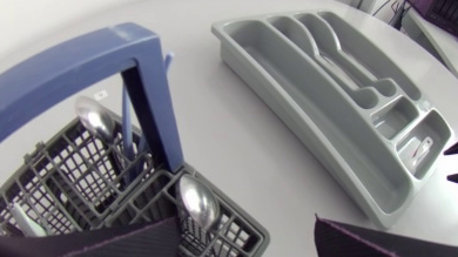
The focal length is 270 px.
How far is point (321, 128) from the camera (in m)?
0.35
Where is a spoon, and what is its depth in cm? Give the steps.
Position in the image: (199, 200)
Edge pixels: (182, 175), (213, 222)
Span in the image = sqrt((213 - 182)^2 + (222 - 175)^2) = 56 px
Actual span ≈ 2.9 cm
Distance from the camera = focal length * actual span / span in the image = 270 * 2.9 / 56 = 14.0 cm
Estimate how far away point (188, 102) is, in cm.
33.5
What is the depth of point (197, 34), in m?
0.43
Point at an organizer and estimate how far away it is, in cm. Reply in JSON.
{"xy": [350, 103], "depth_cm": 32.5}
